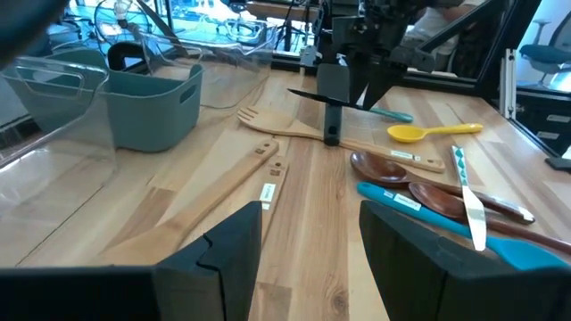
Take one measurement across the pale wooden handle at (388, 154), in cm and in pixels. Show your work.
Actual size ≈ 14.2 cm
Endpoints: (340, 143), (444, 167)
Size in the image = √((444 − 340)² + (167 − 143)²) = 107 px
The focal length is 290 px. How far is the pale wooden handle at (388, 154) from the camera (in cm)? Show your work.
Depth = focal length × actual size / size in the image = 290 × 14.2 / 107 = 38.5 cm
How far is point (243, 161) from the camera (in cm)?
35.4
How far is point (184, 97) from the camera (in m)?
0.361
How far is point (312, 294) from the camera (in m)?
0.223
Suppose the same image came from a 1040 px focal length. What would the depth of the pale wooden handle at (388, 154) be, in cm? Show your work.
Depth = focal length × actual size / size in the image = 1040 × 14.2 / 107 = 138.0 cm
